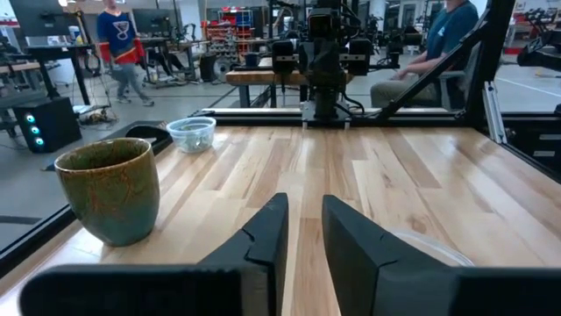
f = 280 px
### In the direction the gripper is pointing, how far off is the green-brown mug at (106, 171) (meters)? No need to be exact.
About 0.17 m.

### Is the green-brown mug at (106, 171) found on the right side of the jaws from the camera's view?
Nope.

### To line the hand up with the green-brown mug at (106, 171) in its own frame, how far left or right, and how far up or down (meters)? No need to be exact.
Left 0.19 m; down 0.05 m.

